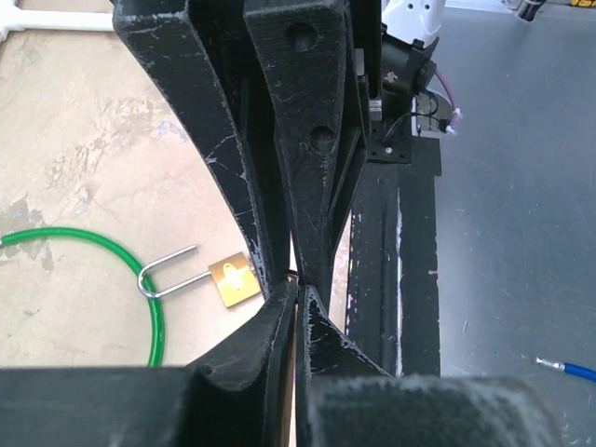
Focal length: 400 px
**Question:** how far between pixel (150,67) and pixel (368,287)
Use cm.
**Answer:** roughly 42 cm

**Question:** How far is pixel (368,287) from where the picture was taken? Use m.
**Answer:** Approximately 0.49 m.

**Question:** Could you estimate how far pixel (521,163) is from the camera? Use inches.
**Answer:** About 22 in.

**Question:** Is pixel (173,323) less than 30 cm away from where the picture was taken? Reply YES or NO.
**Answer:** NO

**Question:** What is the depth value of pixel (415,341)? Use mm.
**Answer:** It's 460 mm away.

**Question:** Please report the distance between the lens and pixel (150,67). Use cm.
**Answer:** Looks like 11 cm.

